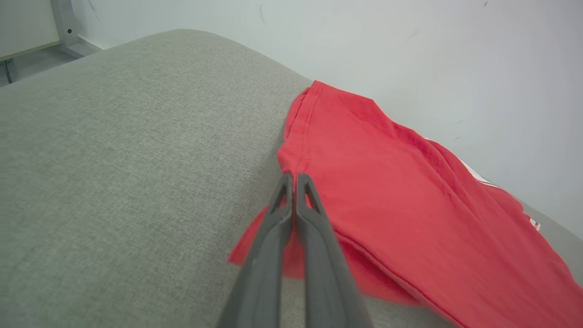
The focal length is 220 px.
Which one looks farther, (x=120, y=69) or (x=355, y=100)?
(x=355, y=100)

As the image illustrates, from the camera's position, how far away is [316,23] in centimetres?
47.3

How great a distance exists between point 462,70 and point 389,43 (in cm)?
16.8

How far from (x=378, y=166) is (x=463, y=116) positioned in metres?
0.448

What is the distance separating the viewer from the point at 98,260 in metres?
0.118

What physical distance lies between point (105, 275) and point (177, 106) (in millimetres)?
145

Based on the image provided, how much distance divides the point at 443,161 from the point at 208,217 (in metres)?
0.277

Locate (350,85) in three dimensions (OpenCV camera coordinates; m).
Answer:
(0.145, -0.174, 0.537)

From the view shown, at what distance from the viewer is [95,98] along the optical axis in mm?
186

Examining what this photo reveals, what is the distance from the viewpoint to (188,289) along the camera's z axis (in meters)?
0.125

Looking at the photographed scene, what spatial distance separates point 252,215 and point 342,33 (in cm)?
45.8

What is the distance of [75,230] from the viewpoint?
0.402 feet

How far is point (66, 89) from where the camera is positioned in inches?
7.27

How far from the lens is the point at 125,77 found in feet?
0.711

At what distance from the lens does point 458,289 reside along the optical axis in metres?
0.165

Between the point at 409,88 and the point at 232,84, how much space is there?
42.6 cm

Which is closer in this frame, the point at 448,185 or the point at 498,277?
the point at 498,277

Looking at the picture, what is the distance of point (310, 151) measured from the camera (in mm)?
204

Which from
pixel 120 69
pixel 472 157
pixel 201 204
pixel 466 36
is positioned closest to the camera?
pixel 201 204

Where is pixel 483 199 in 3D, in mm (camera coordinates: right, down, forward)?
(229, 50, 258)

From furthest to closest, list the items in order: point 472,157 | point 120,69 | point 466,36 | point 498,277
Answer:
point 472,157 → point 466,36 → point 120,69 → point 498,277

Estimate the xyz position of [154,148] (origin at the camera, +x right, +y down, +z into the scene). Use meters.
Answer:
(-0.105, -0.007, 0.170)

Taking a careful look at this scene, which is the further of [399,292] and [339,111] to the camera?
[339,111]
